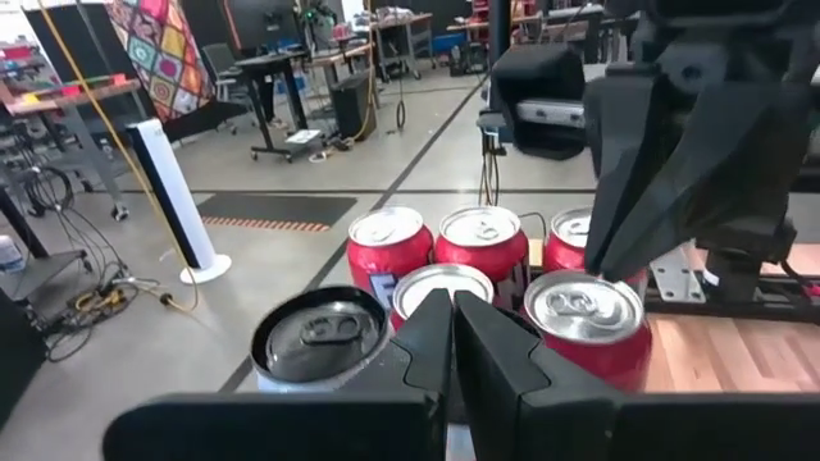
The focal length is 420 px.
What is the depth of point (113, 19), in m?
4.272
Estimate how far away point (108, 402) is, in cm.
168.8
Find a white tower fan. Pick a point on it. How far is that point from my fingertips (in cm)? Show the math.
Where the fingertips would meet: at (452, 307), depth ≈ 11.0 cm
White tower fan: at (173, 199), depth ≈ 220.4 cm
Forward = object depth - fingertip depth = 220.4 - 11.0 = 209.4 cm
Right of the fingertips ≈ -129.4 cm
Down from the fingertips ≈ -20.8 cm
Total distance = √(forward² + right² + down²) = √(209.4² + (-129.4)² + (-20.8)²) = 247.0 cm
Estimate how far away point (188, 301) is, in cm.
223.2
